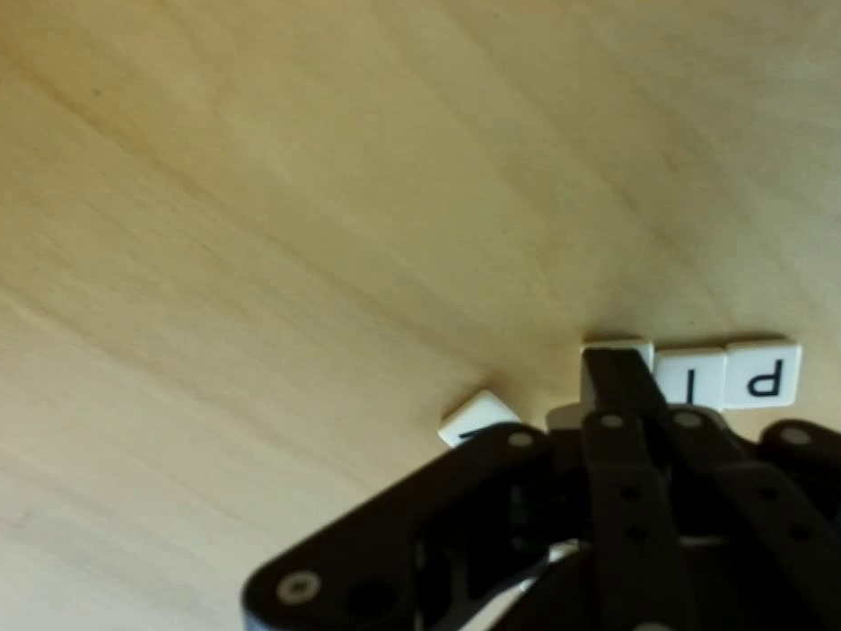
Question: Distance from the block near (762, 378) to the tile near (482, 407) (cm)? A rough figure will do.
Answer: approx 7 centimetres

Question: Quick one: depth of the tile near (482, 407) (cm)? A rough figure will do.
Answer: Close to 18 centimetres.

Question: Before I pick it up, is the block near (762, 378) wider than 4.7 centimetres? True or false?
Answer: false

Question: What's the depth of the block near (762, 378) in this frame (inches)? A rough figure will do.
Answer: It's 7 inches away.

